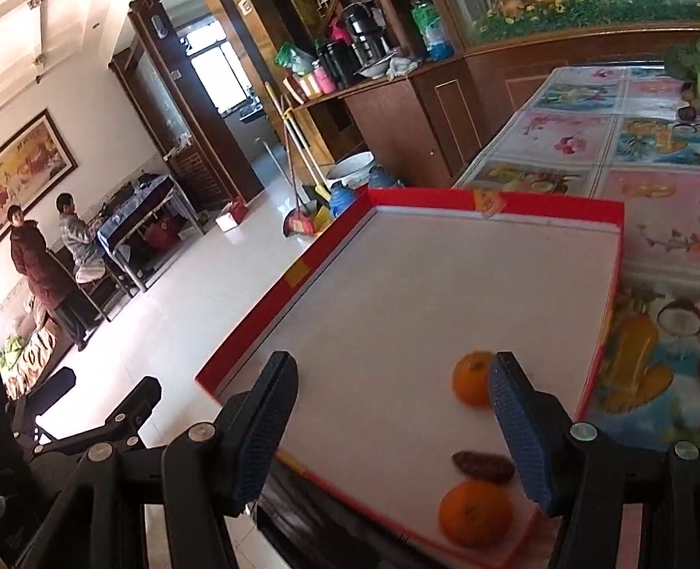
The depth gap between the small dark brown fruit located at x=482, y=465 and the farther surface at x=313, y=324 is 154 millimeters.
The flowered cloth located at x=671, y=212 lies at roughly 223 millimeters from the camera.
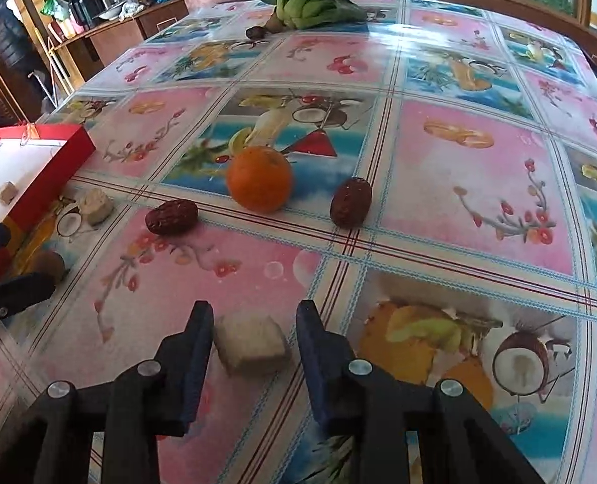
The pale cube located at x=252, y=343 lies at roughly 112 millimeters from the camera.
